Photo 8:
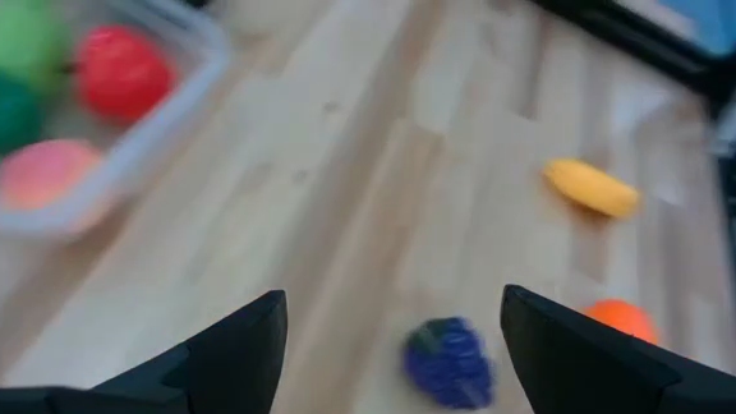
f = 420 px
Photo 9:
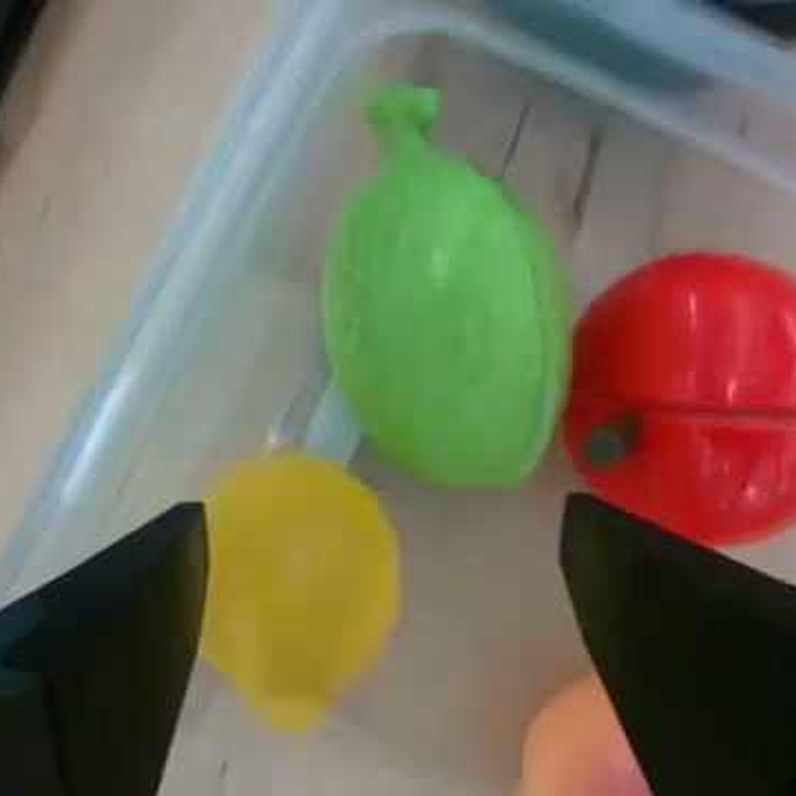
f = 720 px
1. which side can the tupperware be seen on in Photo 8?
left
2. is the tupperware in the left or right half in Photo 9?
right
